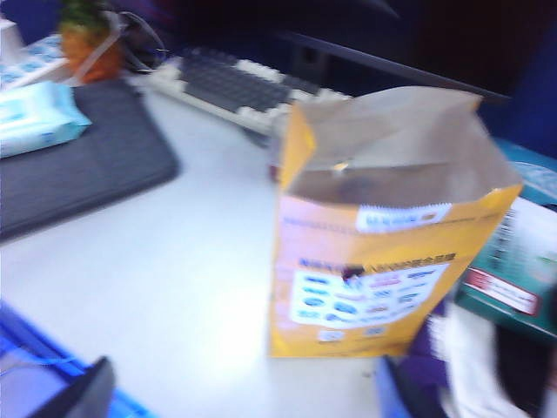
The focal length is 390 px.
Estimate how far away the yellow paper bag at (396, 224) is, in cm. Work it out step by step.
True size ≈ 14.8 cm
Edge pixels: (276, 218), (494, 230)
Size in pixels = √((494 - 276)² + (230 - 218)²) = 218 px
Distance from the camera = focal length · true size / size in pixels = 390 · 14.8 / 218 = 26.5 cm
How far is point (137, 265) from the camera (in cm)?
51.0
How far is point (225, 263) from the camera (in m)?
0.52
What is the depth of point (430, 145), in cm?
27.3
